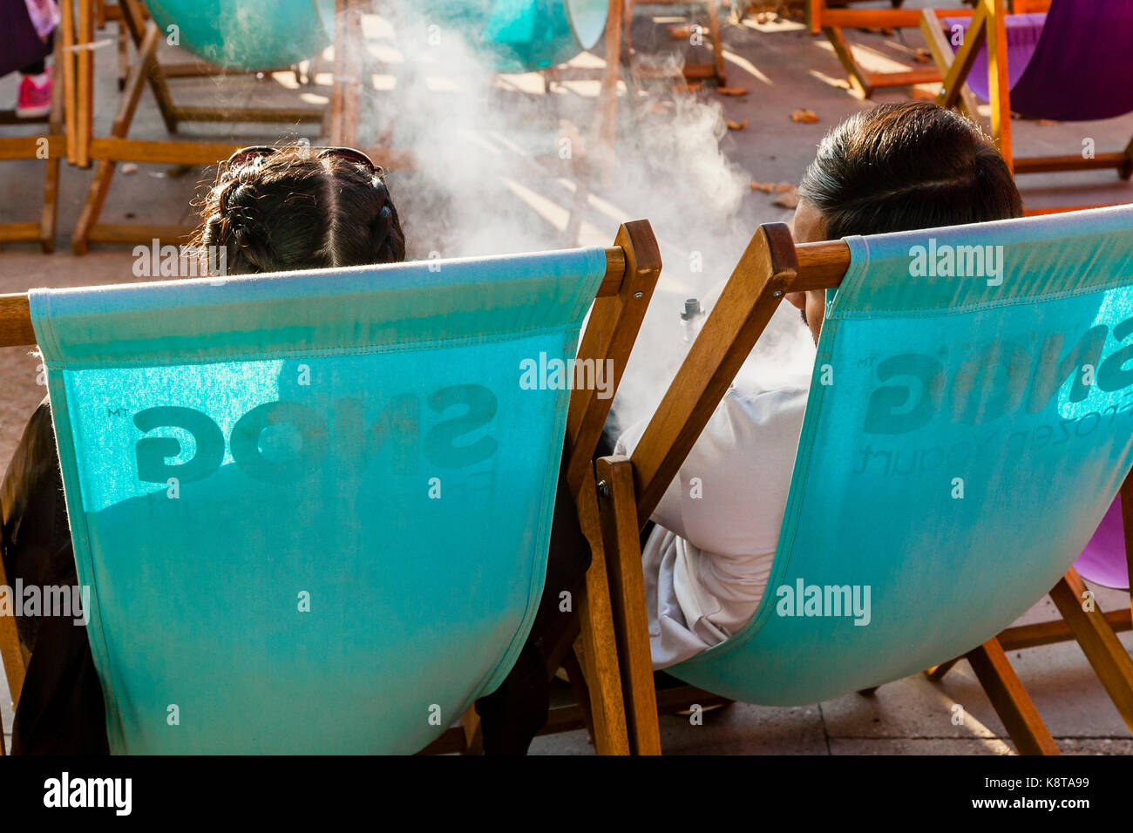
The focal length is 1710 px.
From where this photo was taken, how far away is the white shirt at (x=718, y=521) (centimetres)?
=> About 173 centimetres from the camera.
